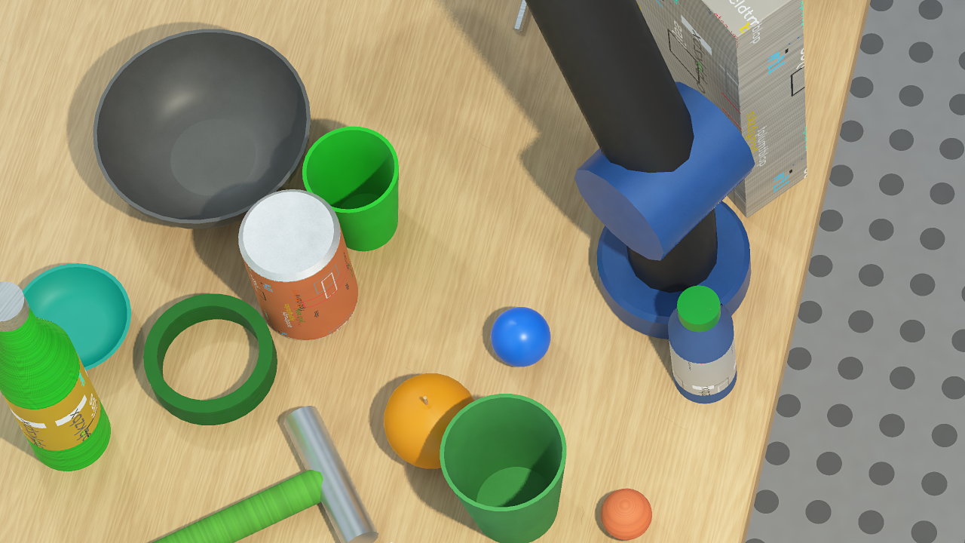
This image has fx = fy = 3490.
What's the range from the camera to the bowl @ (202, 127)?
(1) 0.76 meters (2) 5.02 meters (3) 1.43 meters (4) 2.67 meters
(4) 2.67 meters
Quick one: depth of the spot at pixel (372, 152)?
(1) 1.26 meters (2) 0.88 meters (3) 1.80 meters (4) 2.59 meters
(4) 2.59 meters
Say the depth of the cup @ (356, 183).
(1) 4.15 meters (2) 2.62 meters (3) 6.56 meters (4) 1.66 meters
(2) 2.62 meters
What is the distance between the camera and the bottle @ (48, 388)?
(1) 4.07 meters (2) 0.88 meters (3) 2.44 meters (4) 1.46 meters
(3) 2.44 meters
